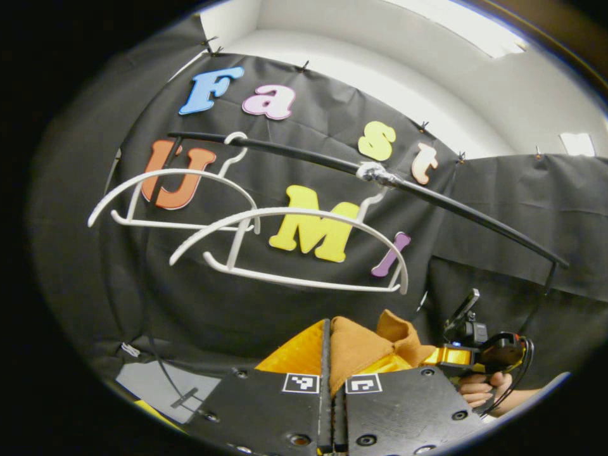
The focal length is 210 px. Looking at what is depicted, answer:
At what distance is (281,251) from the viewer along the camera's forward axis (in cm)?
74.9

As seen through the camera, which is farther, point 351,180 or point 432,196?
point 351,180

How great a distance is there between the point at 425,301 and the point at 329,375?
105.9 centimetres

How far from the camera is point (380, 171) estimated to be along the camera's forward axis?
0.225 meters

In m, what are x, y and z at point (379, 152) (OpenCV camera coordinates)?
(0.321, -0.384, 0.798)

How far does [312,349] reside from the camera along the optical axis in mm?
88

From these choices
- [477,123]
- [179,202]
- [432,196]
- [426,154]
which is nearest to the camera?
[432,196]

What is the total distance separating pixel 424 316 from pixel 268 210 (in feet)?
3.441

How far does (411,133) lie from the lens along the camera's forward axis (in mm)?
807

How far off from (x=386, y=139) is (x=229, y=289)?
97.8cm

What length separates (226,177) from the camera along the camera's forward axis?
70.3 cm

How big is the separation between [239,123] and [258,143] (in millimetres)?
578

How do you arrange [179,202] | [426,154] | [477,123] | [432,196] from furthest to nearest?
[477,123] > [426,154] > [179,202] > [432,196]

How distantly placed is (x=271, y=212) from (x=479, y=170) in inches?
42.69

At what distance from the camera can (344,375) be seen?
0.199 ft

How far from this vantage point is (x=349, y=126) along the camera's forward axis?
2.538 ft

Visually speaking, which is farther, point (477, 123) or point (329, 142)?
point (477, 123)

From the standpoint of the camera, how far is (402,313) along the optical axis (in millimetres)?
845

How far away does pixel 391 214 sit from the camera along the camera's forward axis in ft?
2.710

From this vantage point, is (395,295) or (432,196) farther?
(395,295)

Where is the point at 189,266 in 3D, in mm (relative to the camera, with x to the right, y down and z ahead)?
(-434, 156, 661)

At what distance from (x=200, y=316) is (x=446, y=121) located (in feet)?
6.533

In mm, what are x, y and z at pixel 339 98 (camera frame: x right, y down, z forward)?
(134, -693, 760)
